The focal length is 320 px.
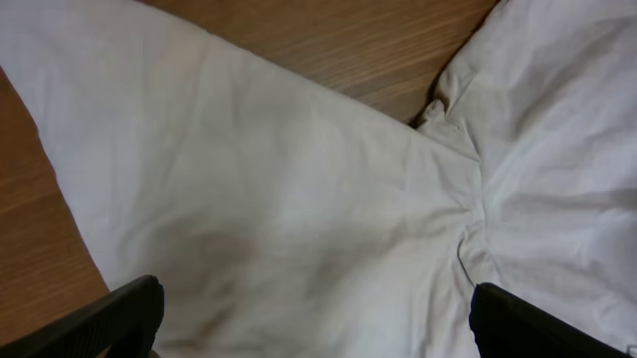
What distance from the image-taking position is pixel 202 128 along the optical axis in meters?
0.248

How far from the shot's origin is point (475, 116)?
0.273 m

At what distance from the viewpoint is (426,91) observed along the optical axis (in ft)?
0.883

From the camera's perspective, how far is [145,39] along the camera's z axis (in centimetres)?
24.5

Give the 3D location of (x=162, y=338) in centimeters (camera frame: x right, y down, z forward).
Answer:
(-11.7, 11.8, 23.8)

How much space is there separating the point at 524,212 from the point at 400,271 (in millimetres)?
120

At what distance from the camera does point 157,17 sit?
0.246m

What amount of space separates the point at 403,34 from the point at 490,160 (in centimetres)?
12.9

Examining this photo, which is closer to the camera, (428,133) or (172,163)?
(172,163)

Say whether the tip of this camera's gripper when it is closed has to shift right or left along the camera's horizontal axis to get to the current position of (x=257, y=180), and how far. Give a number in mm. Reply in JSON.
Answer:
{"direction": "left", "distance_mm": 48}

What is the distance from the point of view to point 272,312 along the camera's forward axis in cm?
24.9

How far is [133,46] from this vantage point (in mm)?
244

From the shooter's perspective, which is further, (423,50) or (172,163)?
(423,50)

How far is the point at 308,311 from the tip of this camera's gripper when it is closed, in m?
0.172

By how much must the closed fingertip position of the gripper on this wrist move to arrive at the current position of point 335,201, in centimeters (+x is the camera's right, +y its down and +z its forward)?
(1.4, -1.6, 16.2)

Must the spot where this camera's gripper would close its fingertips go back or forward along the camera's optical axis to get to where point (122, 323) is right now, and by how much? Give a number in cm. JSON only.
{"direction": "back", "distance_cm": 1.9}

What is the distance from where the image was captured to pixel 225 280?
0.806 ft

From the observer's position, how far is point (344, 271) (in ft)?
0.841

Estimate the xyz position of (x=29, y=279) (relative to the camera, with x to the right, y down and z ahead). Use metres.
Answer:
(-0.209, 0.072, 0.231)

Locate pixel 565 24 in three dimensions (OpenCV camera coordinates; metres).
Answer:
(0.219, -0.139, 0.285)

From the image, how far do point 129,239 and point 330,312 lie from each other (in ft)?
0.533

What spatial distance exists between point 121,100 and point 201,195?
93 millimetres

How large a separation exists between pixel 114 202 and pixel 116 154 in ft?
0.117

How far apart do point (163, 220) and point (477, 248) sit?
0.827 ft
